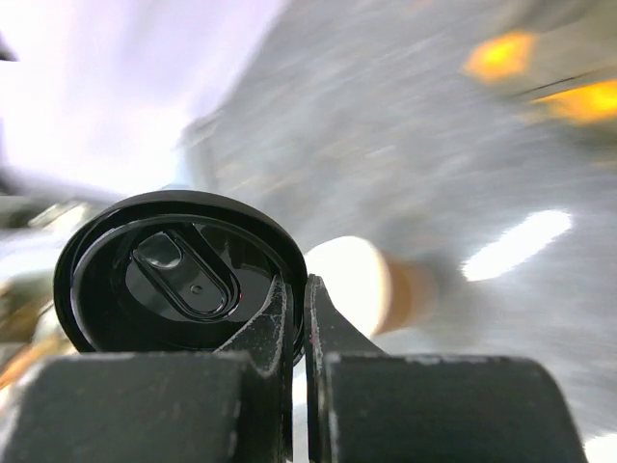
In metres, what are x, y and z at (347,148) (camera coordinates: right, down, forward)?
(0.051, -0.105, 0.469)

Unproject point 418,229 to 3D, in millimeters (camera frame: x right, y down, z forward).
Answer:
(111, -3, 372)

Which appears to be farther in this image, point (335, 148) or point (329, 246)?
point (335, 148)

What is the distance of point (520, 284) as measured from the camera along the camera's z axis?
0.295 m

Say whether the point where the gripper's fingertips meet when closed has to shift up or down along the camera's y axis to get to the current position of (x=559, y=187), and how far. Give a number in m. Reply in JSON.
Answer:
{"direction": "up", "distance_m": 0.055}

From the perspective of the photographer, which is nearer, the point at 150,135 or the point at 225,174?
the point at 225,174

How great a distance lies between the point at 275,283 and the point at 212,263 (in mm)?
34

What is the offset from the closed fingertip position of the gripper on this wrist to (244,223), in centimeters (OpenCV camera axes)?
(-2.0, -2.4, -1.8)

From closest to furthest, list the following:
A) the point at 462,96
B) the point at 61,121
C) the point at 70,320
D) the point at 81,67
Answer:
1. the point at 70,320
2. the point at 462,96
3. the point at 81,67
4. the point at 61,121

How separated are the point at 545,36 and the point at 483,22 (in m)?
0.098

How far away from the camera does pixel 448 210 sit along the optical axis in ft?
1.150

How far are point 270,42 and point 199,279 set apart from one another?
617 mm

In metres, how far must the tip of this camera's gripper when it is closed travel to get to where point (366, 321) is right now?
0.149

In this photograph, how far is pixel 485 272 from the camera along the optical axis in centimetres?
31.6

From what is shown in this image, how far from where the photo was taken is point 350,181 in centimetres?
45.7

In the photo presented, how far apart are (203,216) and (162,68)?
0.711 m

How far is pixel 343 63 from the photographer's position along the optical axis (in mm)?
499

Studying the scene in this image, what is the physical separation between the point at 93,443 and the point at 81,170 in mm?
994

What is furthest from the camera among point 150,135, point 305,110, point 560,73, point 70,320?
point 150,135

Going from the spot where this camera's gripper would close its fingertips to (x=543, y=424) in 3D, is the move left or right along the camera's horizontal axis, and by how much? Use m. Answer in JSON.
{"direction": "right", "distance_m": 0.021}

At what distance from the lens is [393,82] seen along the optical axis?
42.6 centimetres

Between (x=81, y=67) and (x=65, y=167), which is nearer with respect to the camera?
(x=81, y=67)

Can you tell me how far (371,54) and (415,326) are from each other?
0.325 meters

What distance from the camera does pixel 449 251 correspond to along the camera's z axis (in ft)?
1.131

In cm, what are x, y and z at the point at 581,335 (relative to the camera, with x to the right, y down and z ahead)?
(19.1, 7.1, 25.9)

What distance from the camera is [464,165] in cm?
34.6

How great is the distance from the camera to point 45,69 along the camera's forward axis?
66.9 cm
